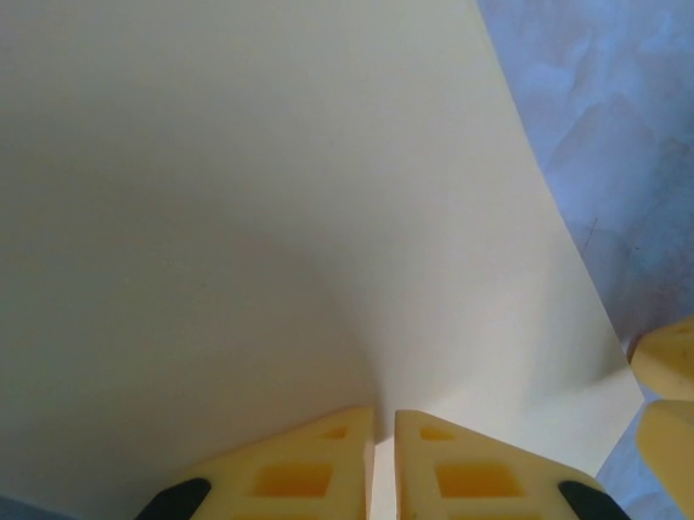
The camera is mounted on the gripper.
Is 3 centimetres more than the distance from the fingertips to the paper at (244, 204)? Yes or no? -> No.
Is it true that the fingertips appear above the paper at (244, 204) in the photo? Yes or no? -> No.
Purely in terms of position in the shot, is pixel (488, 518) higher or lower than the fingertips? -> Lower.
